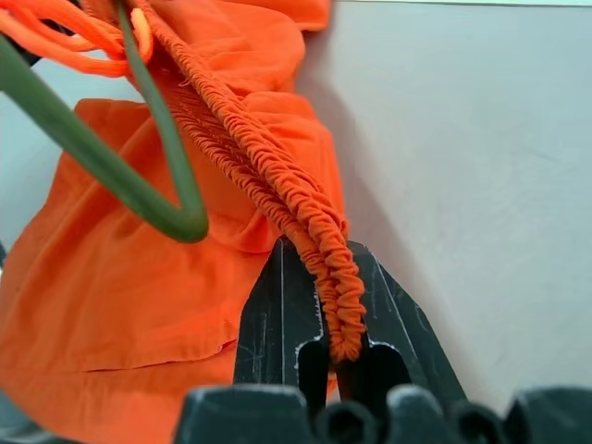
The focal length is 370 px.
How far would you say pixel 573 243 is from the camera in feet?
0.544

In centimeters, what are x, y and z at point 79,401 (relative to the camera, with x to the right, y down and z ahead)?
(-9.8, 8.3, 16.6)

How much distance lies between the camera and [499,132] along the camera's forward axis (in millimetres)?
213

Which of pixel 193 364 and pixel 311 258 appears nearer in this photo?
pixel 311 258

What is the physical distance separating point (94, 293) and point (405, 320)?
186 mm

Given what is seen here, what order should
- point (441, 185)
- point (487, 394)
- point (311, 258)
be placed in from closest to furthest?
point (311, 258), point (487, 394), point (441, 185)

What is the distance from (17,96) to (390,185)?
7.33 inches

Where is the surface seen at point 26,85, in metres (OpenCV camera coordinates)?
(-0.051, -0.026, 0.069)

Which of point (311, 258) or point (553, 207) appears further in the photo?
point (553, 207)

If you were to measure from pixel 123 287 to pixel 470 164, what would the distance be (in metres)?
0.203

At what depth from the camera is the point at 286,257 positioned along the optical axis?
0.224ft

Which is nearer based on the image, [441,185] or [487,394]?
[487,394]

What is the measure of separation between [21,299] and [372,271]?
0.216 meters

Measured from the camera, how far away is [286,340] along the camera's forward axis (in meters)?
0.057

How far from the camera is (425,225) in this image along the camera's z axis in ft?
0.644

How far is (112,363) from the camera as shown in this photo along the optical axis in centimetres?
17.3

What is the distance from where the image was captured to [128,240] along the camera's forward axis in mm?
209

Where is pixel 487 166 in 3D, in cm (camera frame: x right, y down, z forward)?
(10.8, -3.1, 20.4)

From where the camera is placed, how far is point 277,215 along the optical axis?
2.79 inches

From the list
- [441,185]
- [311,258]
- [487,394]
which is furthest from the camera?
[441,185]

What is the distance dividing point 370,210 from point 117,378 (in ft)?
0.511

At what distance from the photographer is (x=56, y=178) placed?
239 mm

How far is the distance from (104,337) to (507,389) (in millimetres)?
182
